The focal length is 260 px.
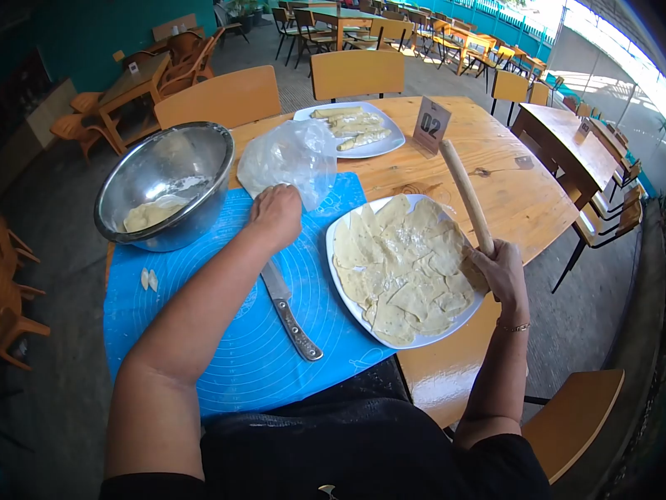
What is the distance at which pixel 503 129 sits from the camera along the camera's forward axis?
66.0 centimetres

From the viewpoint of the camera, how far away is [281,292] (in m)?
0.345

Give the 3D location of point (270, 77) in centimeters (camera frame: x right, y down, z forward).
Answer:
(-19.1, -55.0, 66.3)

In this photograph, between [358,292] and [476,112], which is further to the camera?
[476,112]

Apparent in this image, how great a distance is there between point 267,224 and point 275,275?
3.06 inches

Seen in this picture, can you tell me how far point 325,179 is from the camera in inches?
16.93

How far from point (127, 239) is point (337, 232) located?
0.301 metres

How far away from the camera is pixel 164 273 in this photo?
0.354 m

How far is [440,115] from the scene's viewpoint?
45.0cm

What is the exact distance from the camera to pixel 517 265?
0.989 ft

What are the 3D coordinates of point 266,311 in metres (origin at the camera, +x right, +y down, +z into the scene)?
(-0.091, 0.084, 0.337)

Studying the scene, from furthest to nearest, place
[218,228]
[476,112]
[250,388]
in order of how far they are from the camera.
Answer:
1. [476,112]
2. [218,228]
3. [250,388]

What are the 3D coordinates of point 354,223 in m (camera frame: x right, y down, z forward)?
(0.033, -0.041, 0.398)

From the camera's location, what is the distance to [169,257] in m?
0.369

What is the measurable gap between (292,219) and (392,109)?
50.8cm

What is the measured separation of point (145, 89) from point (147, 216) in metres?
2.135

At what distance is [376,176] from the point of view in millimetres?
479

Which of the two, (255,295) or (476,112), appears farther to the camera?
(476,112)

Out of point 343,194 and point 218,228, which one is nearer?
point 218,228

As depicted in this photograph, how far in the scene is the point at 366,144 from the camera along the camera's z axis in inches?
20.36

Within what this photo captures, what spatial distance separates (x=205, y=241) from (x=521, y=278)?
494 mm

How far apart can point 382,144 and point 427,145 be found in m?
0.109

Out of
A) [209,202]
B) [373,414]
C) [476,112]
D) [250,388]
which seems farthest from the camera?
[476,112]
